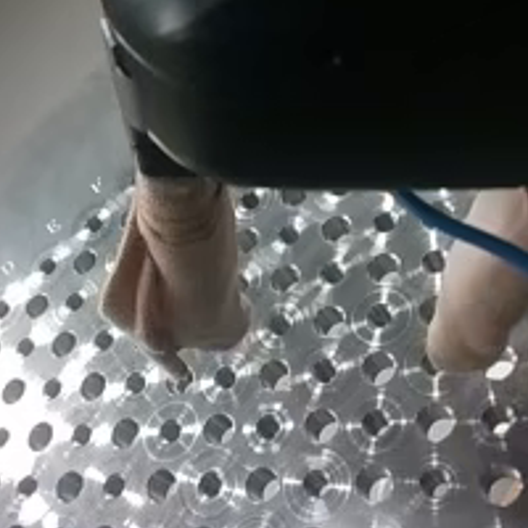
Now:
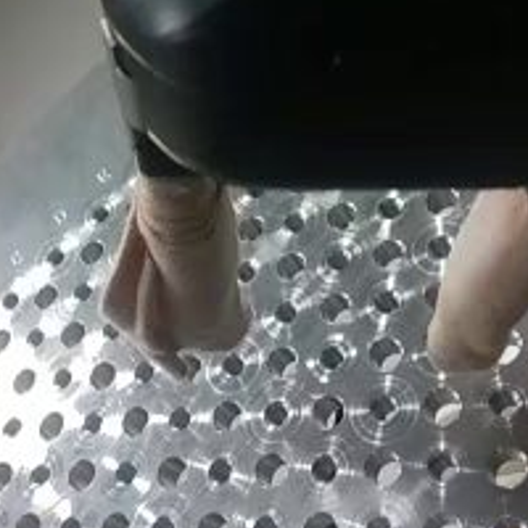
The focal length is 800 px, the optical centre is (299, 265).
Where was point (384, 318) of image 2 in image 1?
[377, 331]
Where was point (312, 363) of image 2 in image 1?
[305, 375]
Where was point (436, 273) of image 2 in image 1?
[431, 287]
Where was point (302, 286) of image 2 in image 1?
[295, 299]
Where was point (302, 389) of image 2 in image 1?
[295, 402]
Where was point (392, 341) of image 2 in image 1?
[385, 355]
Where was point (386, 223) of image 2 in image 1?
[381, 236]
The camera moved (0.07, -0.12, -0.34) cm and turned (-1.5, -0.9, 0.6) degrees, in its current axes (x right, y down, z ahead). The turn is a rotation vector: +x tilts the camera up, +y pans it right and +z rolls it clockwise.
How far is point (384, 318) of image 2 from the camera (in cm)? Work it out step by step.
Match in image 1: (377, 331)
Lens distortion: small
Without the rotation = (377, 331) rotated by (1.5, 0.9, -0.6) degrees = (390, 309)
Parallax in y = 309 - 318 = -9 px, too small to triangulate
Depth: about 20.4 cm
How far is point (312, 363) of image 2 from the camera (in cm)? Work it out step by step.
Match in image 1: (305, 375)
Lens distortion: small
Without the rotation = (305, 375) rotated by (1.5, 0.9, -0.6) degrees = (319, 354)
Parallax in y = 354 - 363 = -9 px, too small to triangulate
Depth: about 20.6 cm
